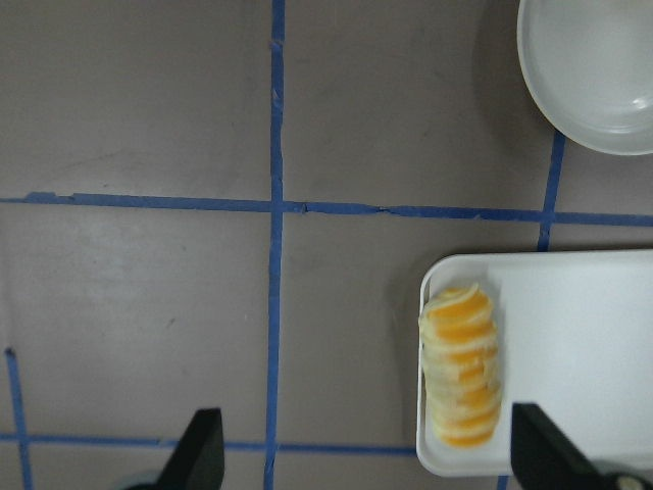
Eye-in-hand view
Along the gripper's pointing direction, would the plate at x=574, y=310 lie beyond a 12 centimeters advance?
Yes

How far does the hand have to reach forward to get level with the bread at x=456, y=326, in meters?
0.226 meters more.

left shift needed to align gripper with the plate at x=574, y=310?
No

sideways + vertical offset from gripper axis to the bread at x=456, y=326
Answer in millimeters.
To center the bread at x=456, y=326 on the tool axis, the gripper moves 91 millimeters to the right and 31 millimeters down.

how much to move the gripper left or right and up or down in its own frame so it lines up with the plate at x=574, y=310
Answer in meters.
It's 0.210 meters to the right and 0.029 meters down in the gripper's frame.

